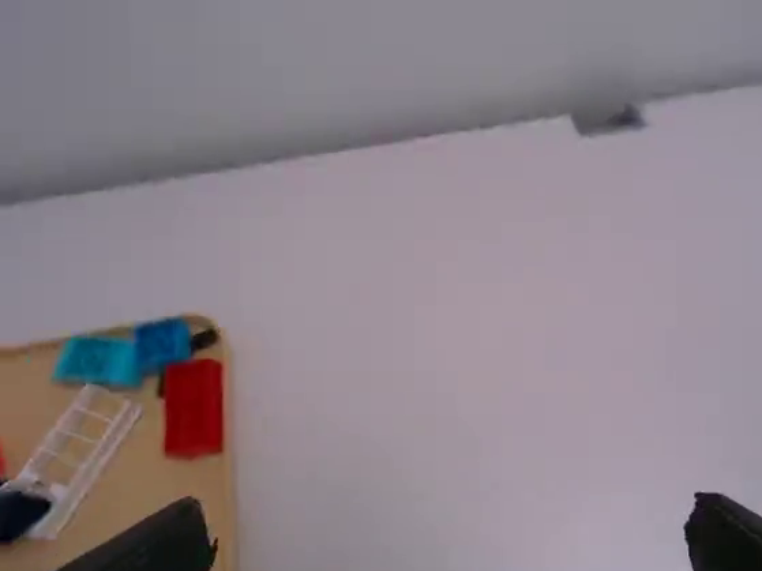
Q1. distance camera the wooden tray at 141,480
I need it in cm.
A1. 35.7

Q2. Need the red block at 192,382's length. I need it in cm.
A2. 6.7

Q3. I'm about to grab the red block at 192,382. How wide is it? I need it in cm.
A3. 3.6

